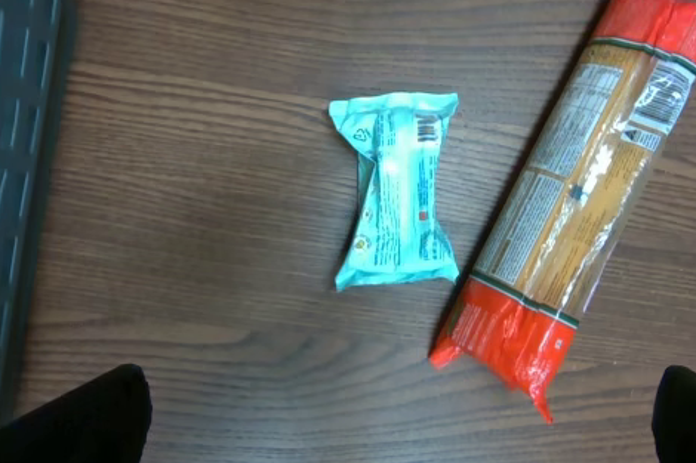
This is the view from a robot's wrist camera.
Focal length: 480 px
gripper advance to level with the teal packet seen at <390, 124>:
22.9 centimeters
